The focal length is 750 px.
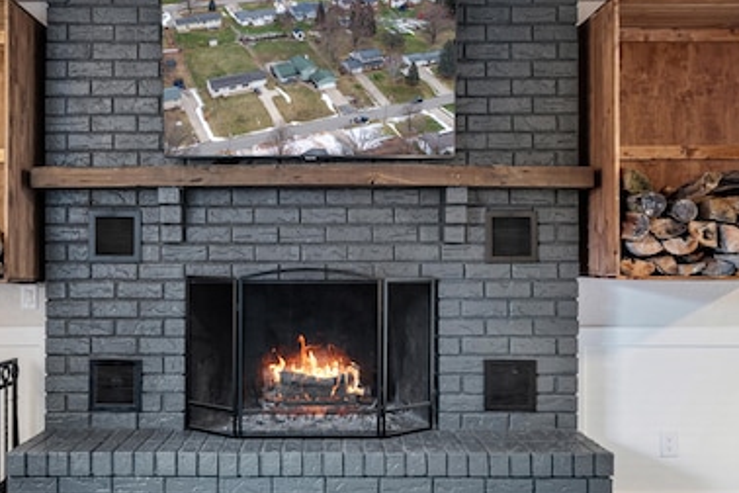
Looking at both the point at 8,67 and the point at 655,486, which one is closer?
the point at 8,67

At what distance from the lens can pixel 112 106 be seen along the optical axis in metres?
3.15

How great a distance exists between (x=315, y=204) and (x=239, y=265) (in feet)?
1.37

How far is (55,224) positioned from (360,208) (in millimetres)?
1310

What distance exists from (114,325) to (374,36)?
64.3 inches

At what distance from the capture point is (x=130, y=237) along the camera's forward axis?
3.17m

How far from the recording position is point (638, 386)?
347 centimetres

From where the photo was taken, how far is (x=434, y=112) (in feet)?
10.3

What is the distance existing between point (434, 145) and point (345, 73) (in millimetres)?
474

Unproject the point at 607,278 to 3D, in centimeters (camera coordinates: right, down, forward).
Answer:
(102, 14, 334)

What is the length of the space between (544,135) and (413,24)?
28.9 inches

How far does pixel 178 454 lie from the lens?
2.83 metres

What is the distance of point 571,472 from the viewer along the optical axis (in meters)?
2.90

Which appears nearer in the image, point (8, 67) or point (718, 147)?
point (8, 67)

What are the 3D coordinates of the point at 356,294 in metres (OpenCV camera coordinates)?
(-0.06, 0.21, 3.29)

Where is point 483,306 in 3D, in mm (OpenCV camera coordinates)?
(484, 255, 3256)

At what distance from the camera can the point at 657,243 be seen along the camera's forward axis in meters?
3.07

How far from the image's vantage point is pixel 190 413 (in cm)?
318

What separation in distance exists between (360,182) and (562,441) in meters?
1.33

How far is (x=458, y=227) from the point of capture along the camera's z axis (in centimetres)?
322
